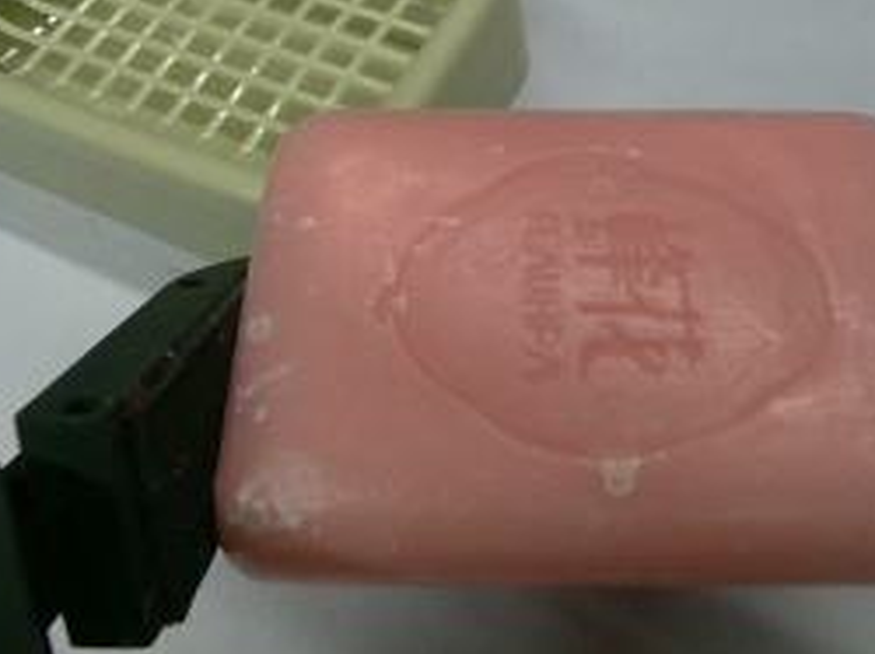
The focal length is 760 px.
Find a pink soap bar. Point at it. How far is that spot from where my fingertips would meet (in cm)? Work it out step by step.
Where the fingertips would meet: pixel (576, 330), depth ≈ 11.2 cm
Pink soap bar: pixel (603, 358), depth ≈ 7.2 cm
Ahead = object depth - fingertip depth = 7.2 - 11.2 = -4.0 cm
Right of the fingertips ≈ -0.1 cm
Down from the fingertips ≈ 0.0 cm
Straight-line distance = sqrt(ahead^2 + right^2 + down^2) = sqrt((-4.0)^2 + (-0.1)^2 + 0.0^2) = 4.0 cm
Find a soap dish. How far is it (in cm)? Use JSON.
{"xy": [166, 1], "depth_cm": 17.8}
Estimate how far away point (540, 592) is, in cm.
12.7
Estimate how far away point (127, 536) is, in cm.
6.5
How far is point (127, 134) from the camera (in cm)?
13.6
